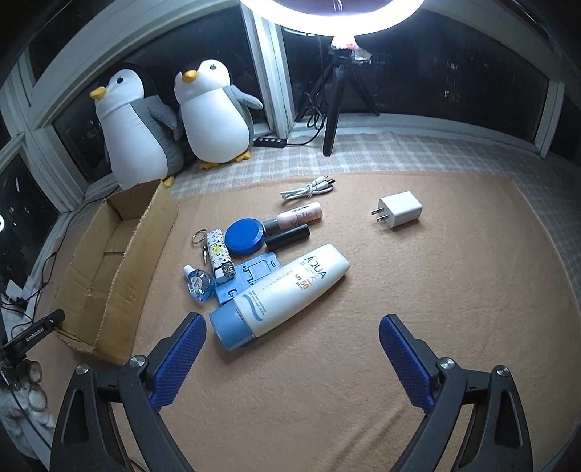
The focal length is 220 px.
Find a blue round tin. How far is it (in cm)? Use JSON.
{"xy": [244, 235], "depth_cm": 26.3}
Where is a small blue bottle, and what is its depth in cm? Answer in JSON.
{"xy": [199, 285], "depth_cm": 22.3}
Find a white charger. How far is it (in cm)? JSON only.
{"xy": [399, 210], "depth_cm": 23.9}
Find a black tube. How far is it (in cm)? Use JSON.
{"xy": [287, 236], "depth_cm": 25.4}
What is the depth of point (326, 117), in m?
0.326
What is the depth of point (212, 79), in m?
0.266
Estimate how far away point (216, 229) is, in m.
0.281
